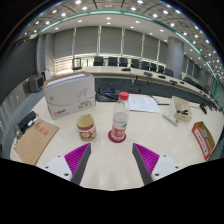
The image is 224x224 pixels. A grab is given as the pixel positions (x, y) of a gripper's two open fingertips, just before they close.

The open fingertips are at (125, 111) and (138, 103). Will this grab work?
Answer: No

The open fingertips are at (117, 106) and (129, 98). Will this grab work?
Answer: Yes

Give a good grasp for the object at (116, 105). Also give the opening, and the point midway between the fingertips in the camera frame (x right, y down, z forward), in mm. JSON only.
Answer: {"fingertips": [[115, 101], [130, 104]], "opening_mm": 52, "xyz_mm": [35, -29, 287]}

